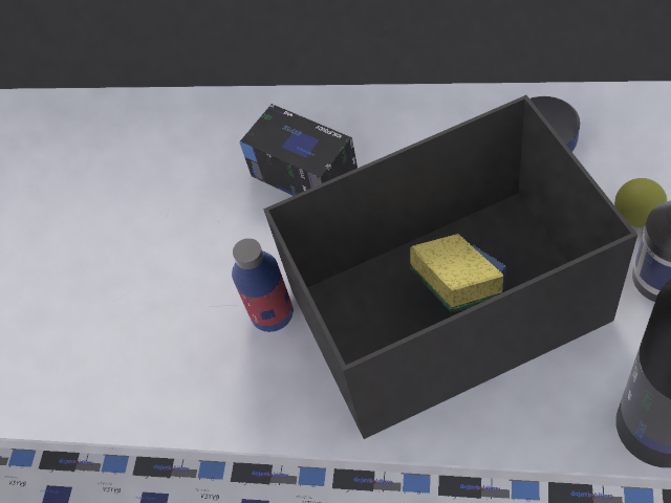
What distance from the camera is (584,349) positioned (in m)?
0.95

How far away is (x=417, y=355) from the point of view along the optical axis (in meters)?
0.82

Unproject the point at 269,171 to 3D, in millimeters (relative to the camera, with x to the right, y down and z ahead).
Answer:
(-81, -99, 1091)

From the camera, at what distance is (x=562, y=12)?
53.66 inches

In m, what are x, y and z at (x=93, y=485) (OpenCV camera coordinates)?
(-0.439, 0.426, 1.610)

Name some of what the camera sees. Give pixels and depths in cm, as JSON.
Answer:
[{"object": "ball", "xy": [639, 200], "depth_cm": 97.7}, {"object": "bottle", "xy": [261, 286], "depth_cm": 93.0}, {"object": "box", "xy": [296, 151], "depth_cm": 105.5}, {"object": "sponge", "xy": [455, 272], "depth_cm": 90.7}]

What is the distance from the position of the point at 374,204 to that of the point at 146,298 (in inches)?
11.99

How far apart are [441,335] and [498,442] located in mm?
166

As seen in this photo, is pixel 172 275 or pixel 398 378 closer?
pixel 398 378

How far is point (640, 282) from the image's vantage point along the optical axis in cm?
96.3

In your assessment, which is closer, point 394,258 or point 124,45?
point 394,258

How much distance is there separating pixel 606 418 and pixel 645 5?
28.27 inches

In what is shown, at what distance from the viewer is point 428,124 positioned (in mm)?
1143

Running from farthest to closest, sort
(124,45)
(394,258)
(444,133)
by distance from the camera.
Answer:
(124,45) → (394,258) → (444,133)

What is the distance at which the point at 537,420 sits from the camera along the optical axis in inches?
35.91

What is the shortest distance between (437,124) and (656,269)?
35.1cm

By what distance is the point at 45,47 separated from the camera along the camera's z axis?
5.102ft

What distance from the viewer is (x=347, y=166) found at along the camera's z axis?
3.537 feet
